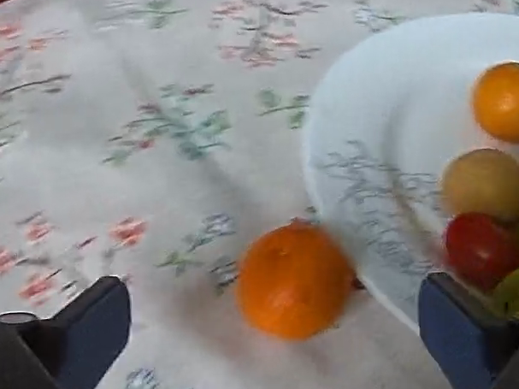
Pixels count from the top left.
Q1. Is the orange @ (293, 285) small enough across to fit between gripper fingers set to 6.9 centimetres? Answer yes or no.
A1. yes

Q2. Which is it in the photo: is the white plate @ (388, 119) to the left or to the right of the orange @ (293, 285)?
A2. right

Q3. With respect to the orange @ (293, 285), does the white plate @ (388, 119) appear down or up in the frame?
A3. up

